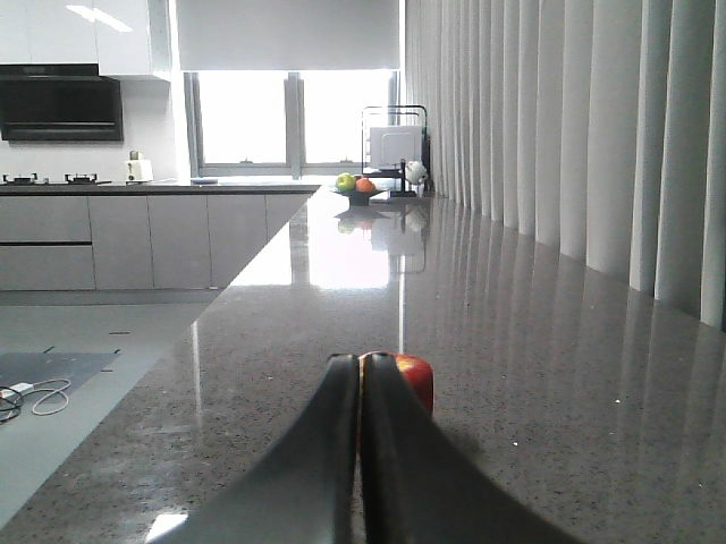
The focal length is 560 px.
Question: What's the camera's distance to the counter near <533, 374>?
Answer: 0.554 meters

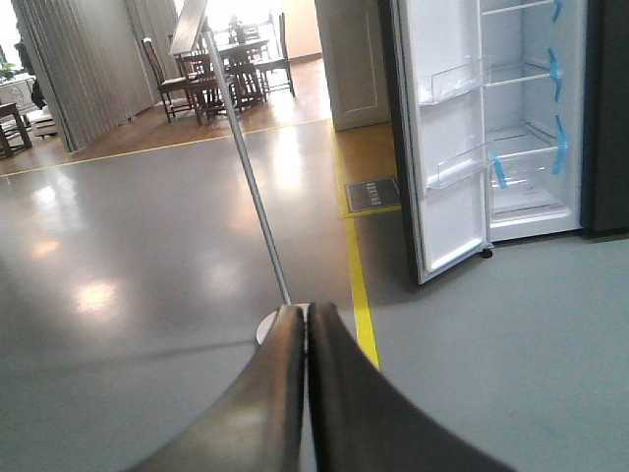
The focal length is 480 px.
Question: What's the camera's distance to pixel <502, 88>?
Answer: 2.085 meters

